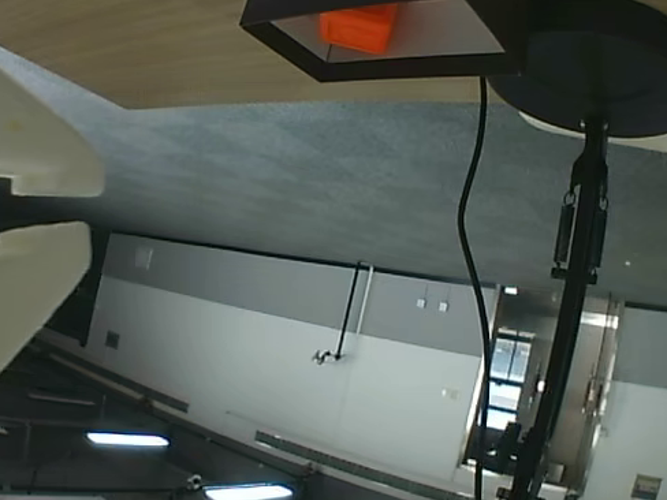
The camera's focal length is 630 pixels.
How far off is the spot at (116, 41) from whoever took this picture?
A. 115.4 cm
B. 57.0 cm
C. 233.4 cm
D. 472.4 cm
B.
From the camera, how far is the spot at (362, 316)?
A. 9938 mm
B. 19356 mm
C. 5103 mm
C.
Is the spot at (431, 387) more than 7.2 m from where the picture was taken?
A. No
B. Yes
A.
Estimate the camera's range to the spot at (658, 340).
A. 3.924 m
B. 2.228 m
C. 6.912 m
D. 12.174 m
A.
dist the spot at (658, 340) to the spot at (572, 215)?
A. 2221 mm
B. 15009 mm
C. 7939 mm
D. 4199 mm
D.
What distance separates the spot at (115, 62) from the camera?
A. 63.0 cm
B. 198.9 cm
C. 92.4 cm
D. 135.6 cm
A.
